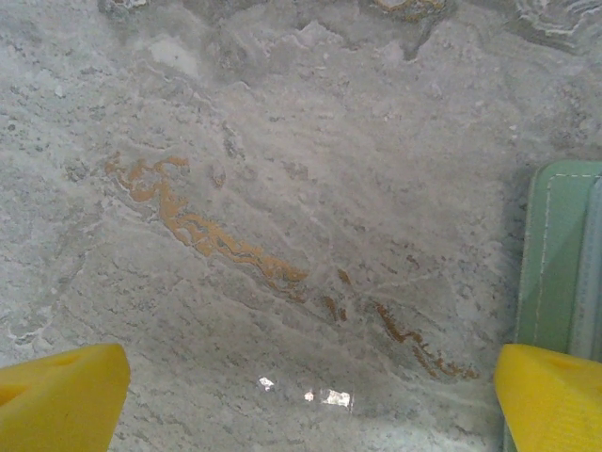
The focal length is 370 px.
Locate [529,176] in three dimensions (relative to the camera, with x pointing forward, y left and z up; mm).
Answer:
(96, -59, 13)

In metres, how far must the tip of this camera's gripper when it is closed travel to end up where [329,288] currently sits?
0.02

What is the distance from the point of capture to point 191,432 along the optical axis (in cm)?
11.6

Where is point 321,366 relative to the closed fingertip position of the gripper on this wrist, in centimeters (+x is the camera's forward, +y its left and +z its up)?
(1.5, -0.3, -0.6)

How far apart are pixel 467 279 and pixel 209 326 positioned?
7.6 centimetres

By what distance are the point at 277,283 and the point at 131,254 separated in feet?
0.16

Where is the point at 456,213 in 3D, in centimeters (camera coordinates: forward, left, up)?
(10.0, -4.1, 0.4)

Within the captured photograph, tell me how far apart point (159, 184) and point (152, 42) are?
4.3 centimetres

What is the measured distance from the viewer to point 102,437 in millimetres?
84

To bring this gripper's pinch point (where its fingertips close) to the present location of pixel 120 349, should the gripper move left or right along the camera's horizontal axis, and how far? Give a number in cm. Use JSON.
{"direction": "left", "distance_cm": 4.8}

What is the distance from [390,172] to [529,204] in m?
0.04

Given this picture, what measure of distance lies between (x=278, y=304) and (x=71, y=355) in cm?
5.2

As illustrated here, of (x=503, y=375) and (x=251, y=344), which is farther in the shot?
(x=251, y=344)

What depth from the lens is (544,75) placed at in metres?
0.09

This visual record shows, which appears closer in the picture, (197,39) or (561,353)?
(561,353)

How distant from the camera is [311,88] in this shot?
4.09 inches

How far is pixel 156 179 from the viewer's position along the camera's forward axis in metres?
0.11

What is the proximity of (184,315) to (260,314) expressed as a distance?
2.4cm

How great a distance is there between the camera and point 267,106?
106mm

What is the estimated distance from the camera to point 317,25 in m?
0.10

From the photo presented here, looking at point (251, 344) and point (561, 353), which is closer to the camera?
point (561, 353)

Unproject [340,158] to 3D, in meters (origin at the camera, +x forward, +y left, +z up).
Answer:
(0.104, -0.010, 0.019)

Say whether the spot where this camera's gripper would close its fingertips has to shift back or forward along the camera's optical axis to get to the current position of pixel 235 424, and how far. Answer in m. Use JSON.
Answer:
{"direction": "forward", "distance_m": 0.020}

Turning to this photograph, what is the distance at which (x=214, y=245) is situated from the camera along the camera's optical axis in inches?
4.37

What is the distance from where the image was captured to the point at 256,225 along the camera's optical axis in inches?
4.28
